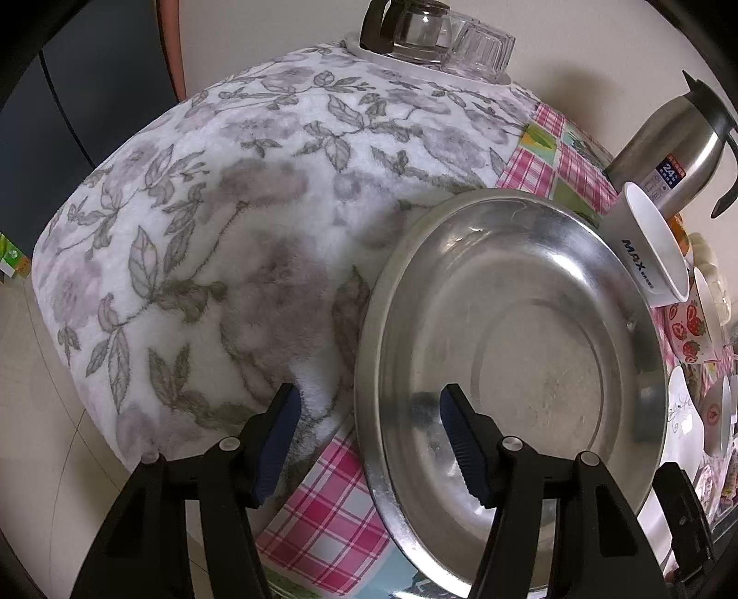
farther from viewpoint the point at [359, 90] vs the point at [521, 245] ... the point at [359, 90]
camera-to-point at [551, 128] distance ... 11 inches
estimated depth of the point at [255, 425] ... 3 inches
depth at the point at [467, 218] ... 5 inches
